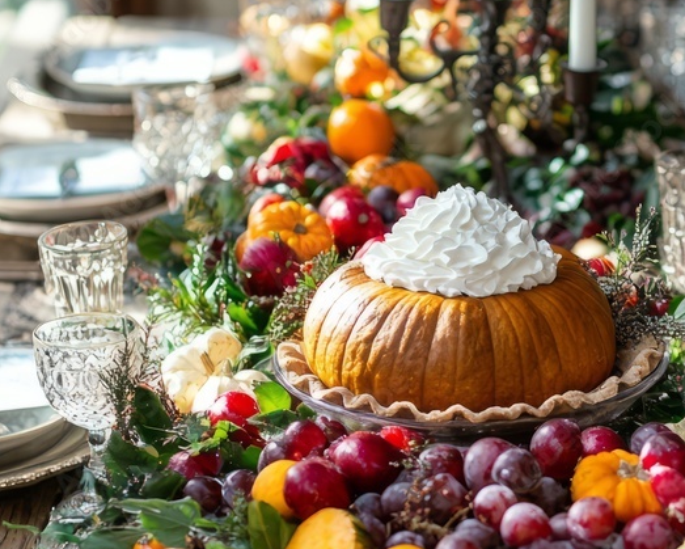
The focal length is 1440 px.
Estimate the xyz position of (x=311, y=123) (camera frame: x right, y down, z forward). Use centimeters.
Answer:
(-4, -21, 203)

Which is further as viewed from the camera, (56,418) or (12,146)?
(12,146)

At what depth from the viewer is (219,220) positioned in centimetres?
175

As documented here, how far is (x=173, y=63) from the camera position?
2.65 m

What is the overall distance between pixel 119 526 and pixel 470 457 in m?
0.28

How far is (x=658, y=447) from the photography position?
1.04 m

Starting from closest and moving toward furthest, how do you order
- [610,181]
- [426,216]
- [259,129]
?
[426,216]
[610,181]
[259,129]

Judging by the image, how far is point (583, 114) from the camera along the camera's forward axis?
5.53ft

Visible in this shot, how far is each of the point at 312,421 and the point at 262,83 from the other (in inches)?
48.9

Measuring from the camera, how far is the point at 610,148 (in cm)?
195

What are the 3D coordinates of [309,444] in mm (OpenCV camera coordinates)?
(-25, 132, 1126)

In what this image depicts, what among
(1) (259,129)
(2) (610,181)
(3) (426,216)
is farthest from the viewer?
(1) (259,129)

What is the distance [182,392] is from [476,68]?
61 cm

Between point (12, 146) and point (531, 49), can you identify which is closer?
point (531, 49)

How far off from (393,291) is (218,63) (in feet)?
4.99

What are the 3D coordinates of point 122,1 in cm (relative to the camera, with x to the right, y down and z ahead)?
(-63, -78, 422)

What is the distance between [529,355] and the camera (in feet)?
3.86

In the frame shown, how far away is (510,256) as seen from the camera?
3.95ft

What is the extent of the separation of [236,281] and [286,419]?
33 cm

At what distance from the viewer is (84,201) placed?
1987mm

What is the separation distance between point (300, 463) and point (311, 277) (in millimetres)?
365

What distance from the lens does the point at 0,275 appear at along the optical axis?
1859 millimetres

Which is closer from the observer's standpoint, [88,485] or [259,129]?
[88,485]
